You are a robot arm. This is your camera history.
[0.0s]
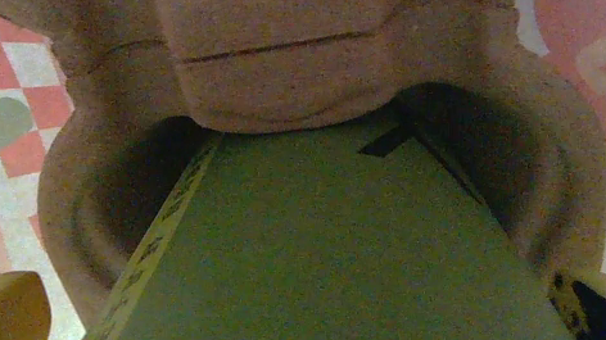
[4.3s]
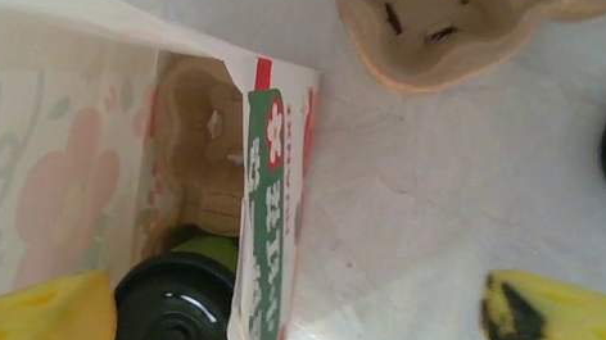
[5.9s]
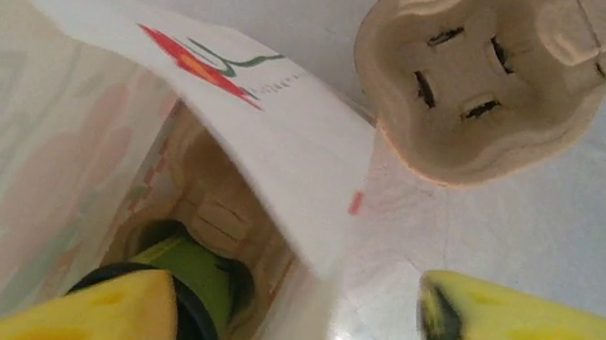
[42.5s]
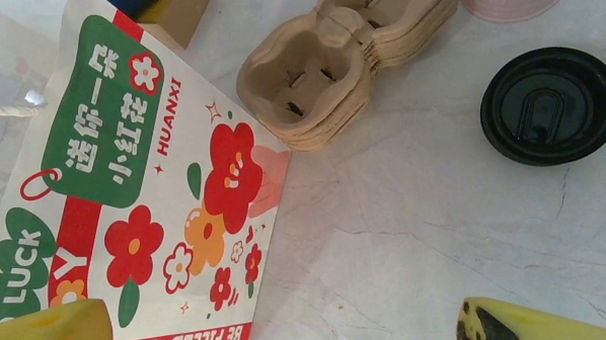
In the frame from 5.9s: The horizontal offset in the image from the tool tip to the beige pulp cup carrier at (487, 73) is 0.11 metres right.
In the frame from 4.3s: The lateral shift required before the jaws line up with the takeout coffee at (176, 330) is 0.06 metres left.
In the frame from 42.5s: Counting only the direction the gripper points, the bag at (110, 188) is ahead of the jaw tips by 0.12 metres.
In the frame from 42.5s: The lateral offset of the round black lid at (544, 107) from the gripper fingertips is 0.21 metres right.
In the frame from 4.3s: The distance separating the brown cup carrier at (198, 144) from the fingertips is 0.28 metres.
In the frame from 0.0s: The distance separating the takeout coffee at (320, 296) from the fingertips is 0.04 metres.
